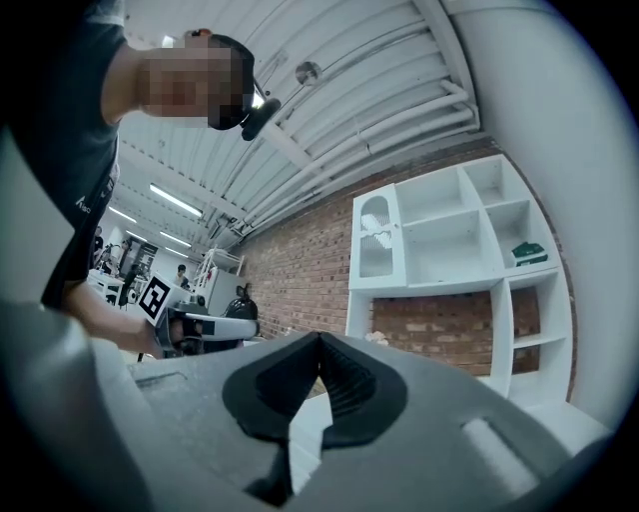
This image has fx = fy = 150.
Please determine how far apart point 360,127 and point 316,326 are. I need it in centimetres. Approximately 190cm
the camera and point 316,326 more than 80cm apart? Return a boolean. True
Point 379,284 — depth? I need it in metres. Approximately 0.70m
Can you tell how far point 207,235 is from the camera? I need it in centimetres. Approximately 437cm
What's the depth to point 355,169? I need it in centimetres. Approximately 151cm
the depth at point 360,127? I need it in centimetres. Approximately 117cm
